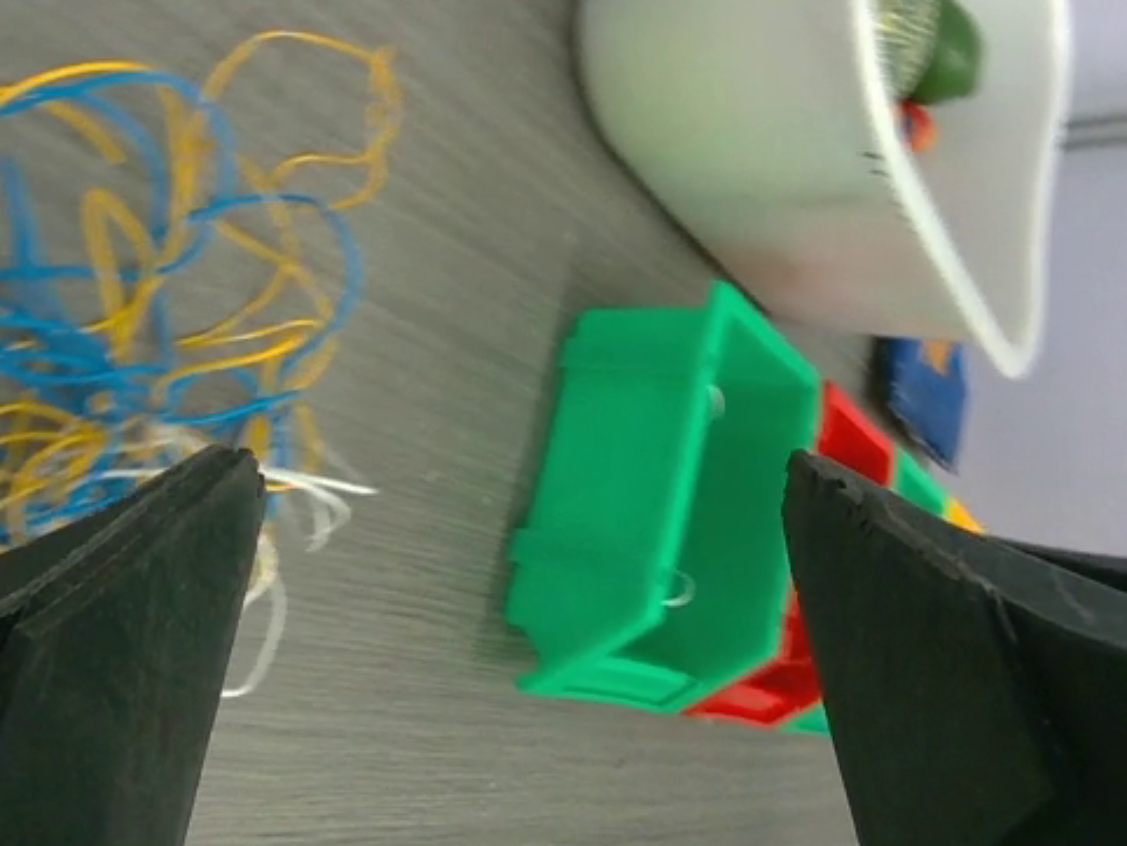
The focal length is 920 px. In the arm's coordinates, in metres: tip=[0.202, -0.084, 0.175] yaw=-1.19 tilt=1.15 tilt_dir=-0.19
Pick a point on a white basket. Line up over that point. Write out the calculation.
White basket: pixel (728, 19)
Going straight down, the gripper lands at: (72, 428)
Gap right in the picture ≈ 0.210 m
Gap up in the picture ≈ 0.152 m
Picture right, in the arm's axes = (cos(yaw), sin(yaw)) = (cos(-1.19), sin(-1.19)) = (0.372, -0.928)
Picture up, in the arm's axes = (-sin(yaw), cos(yaw)) = (0.928, 0.372)
Move = gap right × picture right + gap up × picture up = 0.210 × (0.372, -0.928) + 0.152 × (0.928, 0.372) = (0.219, -0.138) m
Goal = tip + move = (0.202, -0.084) + (0.219, -0.138) = (0.421, -0.222) m
Distance to move = √(0.219² + (-0.138)²) = 0.259 m
Lined up to begin with (within 0.02 m)? 0.259 ≥ 0.02, so no
